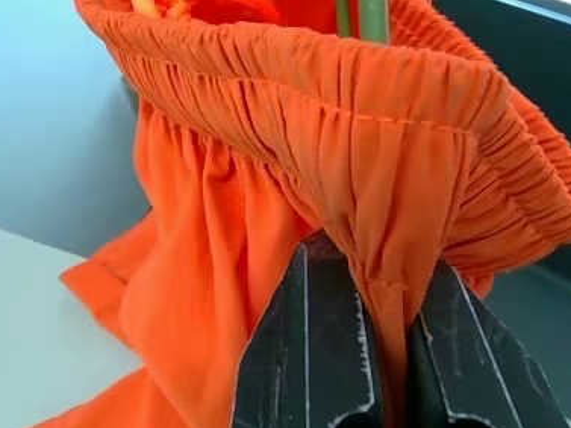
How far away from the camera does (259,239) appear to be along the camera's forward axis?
102 millimetres

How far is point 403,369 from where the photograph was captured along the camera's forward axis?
6.6 cm

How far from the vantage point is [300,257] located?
0.249 feet

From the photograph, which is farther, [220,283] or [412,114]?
[220,283]

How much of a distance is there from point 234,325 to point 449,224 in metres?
0.052

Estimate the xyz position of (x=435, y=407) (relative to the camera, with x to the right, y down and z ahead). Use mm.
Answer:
(15, 20, 60)

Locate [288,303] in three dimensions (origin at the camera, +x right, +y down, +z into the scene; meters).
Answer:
(0.000, 0.010, 0.068)

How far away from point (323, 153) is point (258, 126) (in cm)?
1.5

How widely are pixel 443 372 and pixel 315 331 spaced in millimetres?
14

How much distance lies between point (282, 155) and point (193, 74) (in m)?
0.022

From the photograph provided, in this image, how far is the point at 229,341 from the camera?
108 millimetres

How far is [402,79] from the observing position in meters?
0.060

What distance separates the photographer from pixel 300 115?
0.225 ft

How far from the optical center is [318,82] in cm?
6.6

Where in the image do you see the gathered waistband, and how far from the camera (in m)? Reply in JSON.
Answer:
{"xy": [340, 97], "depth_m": 0.064}

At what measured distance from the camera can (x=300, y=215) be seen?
3.61 inches

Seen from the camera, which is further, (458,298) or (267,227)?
(267,227)
